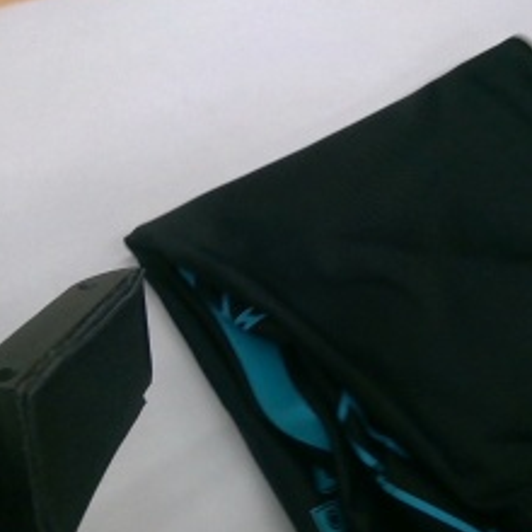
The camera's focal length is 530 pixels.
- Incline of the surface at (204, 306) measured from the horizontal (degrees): 48 deg
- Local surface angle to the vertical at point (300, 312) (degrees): 68 deg
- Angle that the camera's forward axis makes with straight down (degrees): 31 deg
